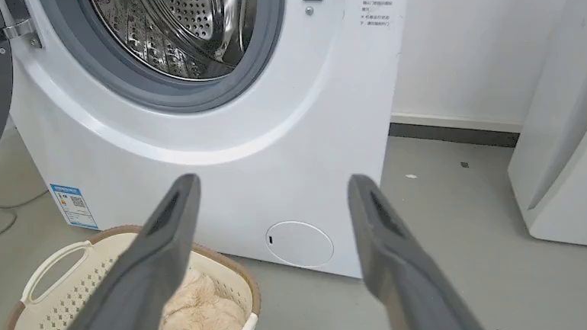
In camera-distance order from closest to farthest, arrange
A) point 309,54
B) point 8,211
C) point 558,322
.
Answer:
1. point 309,54
2. point 558,322
3. point 8,211

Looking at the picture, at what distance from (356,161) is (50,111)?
48.9 cm

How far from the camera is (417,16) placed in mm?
855

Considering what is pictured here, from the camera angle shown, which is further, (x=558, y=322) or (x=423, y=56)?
(x=423, y=56)

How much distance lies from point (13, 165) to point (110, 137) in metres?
0.658

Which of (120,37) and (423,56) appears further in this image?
(423,56)

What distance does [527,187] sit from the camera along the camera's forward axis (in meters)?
0.766

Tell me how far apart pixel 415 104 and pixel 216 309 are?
73.4 centimetres

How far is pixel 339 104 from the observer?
0.460 meters

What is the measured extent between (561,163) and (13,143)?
4.614 ft

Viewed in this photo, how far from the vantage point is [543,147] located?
0.713m

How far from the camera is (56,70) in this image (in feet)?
1.794

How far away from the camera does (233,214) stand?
24.52 inches

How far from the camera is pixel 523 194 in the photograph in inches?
30.90

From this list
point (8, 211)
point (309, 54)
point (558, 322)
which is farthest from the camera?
point (8, 211)

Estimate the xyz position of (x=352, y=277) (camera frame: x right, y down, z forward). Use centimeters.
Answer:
(10.7, 20.4, 68.8)

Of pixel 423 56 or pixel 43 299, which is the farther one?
pixel 423 56

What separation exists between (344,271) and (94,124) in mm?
483

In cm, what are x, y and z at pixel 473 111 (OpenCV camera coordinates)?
(44.9, -13.5, 96.5)

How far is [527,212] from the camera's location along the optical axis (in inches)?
29.77

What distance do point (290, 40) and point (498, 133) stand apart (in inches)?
29.57

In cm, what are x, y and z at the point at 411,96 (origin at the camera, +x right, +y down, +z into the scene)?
(29.9, -17.6, 97.3)

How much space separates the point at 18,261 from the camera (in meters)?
0.722
